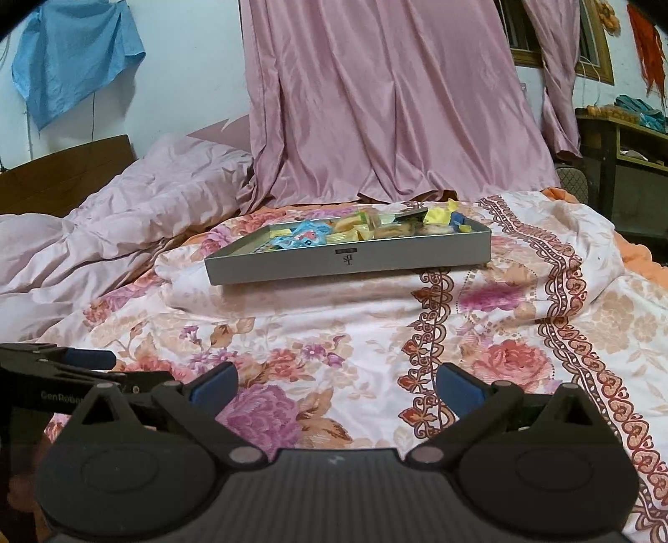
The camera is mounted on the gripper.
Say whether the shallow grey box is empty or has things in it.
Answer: The box has things in it, including several small colourful packets.
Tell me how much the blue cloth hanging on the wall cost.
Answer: The photo doesn't show what the blue cloth cost, so I can't tell.
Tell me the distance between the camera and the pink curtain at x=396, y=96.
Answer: approximately 868 millimetres
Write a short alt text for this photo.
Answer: Black gripper jaws in front of a bed with a floral cover, where a shallow grey box of small packets sits near pink curtains.
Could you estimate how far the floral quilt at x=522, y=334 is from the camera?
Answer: approximately 305 millimetres
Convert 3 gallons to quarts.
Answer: 3 gallons is 12 quarts.
